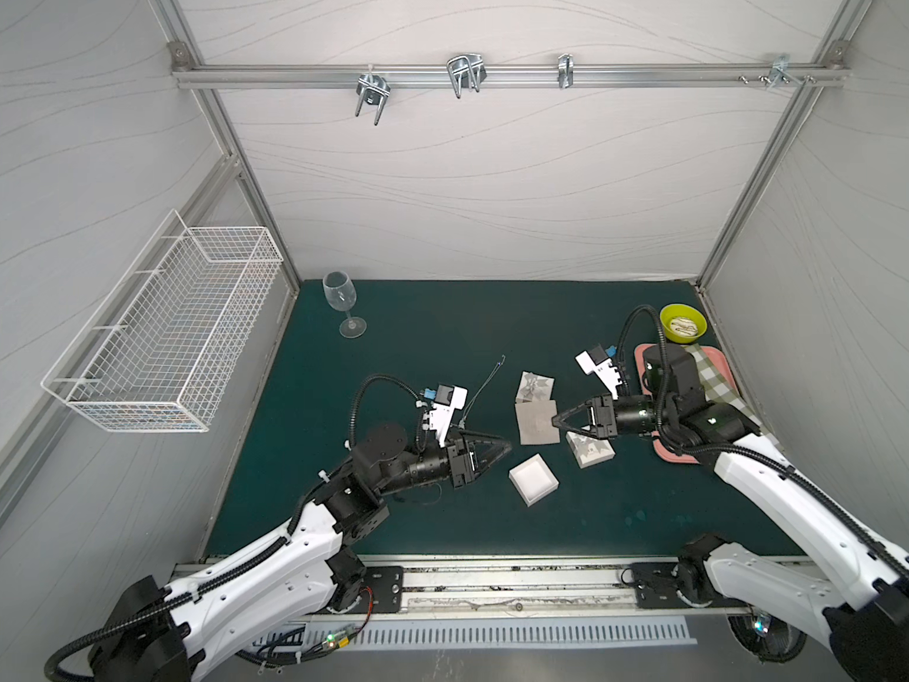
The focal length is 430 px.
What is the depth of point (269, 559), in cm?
49.2
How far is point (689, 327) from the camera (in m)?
1.093
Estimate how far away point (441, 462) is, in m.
0.629
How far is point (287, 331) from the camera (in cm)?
114.0
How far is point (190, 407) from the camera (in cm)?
57.3
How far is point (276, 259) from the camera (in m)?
0.816
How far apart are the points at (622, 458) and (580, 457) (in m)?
0.091
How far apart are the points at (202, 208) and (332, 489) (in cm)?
59.6
